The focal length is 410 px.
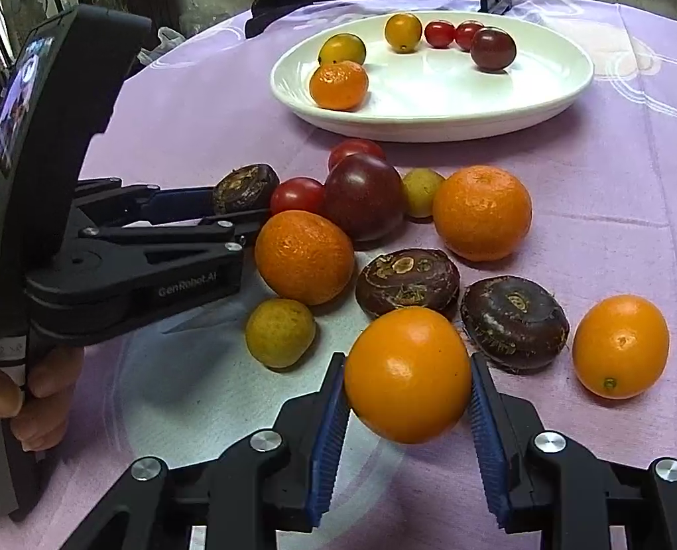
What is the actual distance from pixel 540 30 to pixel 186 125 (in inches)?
13.50

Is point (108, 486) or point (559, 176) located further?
point (559, 176)

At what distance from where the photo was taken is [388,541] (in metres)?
0.116

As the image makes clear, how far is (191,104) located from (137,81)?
0.624 ft

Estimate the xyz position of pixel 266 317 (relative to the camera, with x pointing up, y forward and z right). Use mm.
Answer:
(-17, 162, -29)

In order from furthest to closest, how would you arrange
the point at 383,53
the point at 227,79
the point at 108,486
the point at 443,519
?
the point at 227,79
the point at 383,53
the point at 108,486
the point at 443,519

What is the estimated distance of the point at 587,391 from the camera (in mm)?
131

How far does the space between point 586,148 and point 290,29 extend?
42.4cm

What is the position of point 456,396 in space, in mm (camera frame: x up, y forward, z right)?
(-31, 98, 29)

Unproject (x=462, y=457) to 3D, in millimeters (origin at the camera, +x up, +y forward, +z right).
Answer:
(-65, 129, 41)

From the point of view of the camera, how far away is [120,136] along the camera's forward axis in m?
0.372

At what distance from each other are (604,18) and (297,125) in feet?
1.317

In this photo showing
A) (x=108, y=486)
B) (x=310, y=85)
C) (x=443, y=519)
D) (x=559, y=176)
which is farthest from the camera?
(x=310, y=85)

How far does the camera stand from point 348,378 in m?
0.107

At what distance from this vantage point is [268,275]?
0.562 feet

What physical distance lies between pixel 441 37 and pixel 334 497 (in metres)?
0.384

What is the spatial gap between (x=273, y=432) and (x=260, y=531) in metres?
0.027

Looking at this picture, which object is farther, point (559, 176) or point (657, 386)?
point (559, 176)

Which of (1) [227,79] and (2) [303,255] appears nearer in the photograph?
(2) [303,255]

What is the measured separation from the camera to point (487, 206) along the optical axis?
0.162 m

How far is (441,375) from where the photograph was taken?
97mm

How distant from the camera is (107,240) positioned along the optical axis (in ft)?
0.438

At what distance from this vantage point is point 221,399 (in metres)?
0.165
